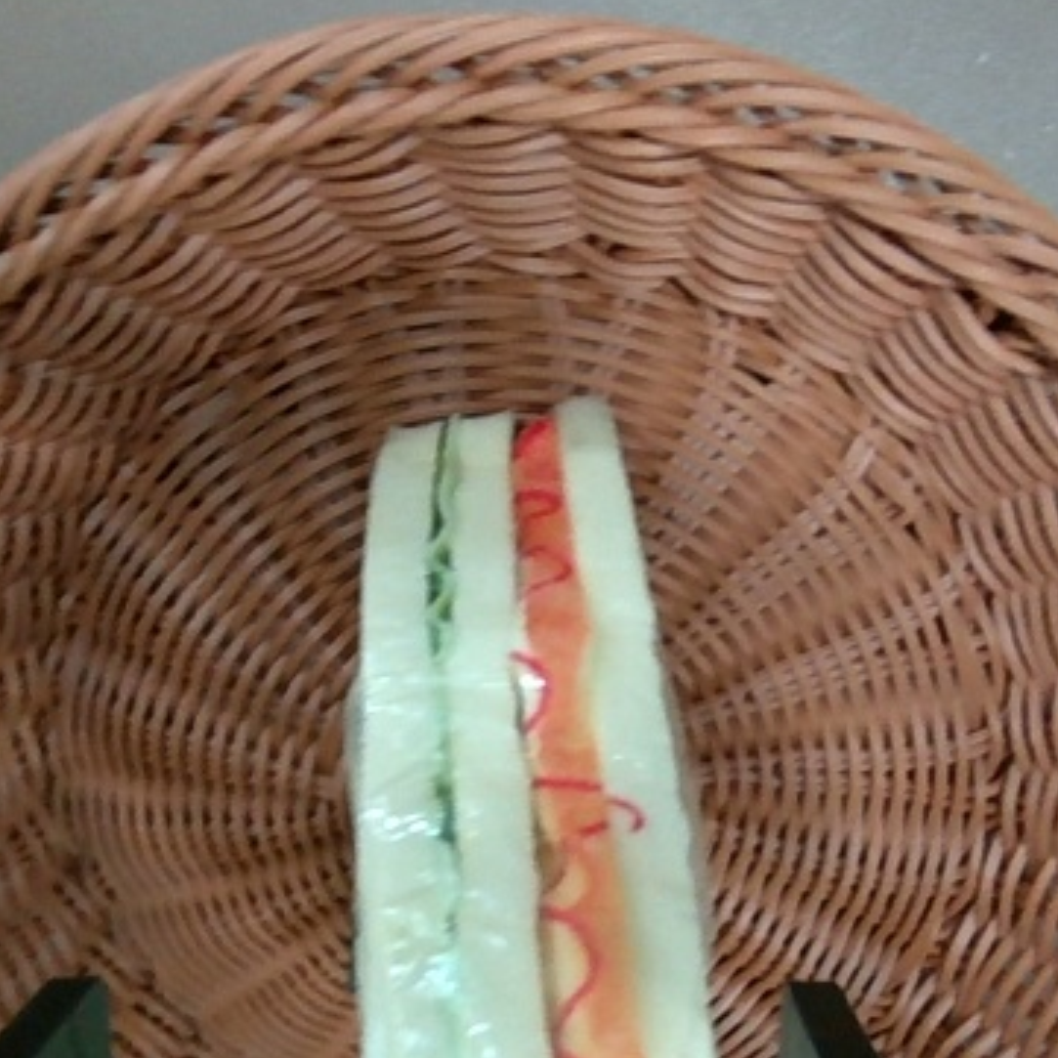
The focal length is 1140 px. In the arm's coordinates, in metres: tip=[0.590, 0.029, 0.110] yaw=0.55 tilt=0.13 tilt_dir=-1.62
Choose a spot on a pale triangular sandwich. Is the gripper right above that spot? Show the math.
Pale triangular sandwich: pixel (526, 854)
Going straight down, the gripper lands at: (454, 997)
Gap right in the image ≈ 0.009 m
Gap up in the image ≈ 0.015 m
Image right, in the arm's axes = (cos(yaw), sin(yaw)) = (cos(0.55), sin(0.55)) = (0.853, 0.523)
Image up, in the arm's axes = (-sin(yaw), cos(yaw)) = (-0.523, 0.853)
Move = gap right · image right + gap up · image up = 0.009 · (0.853, 0.523) + 0.015 · (-0.523, 0.853) = (0.000, 0.018) m
Goal = tip + move = (0.590, 0.029) + (0.000, 0.018) = (0.590, 0.047) m
Length of the move = √(0.000² + 0.018²) = 0.018 m
Lined up (within 0.02 m)? 0.018 < 0.02, so yes
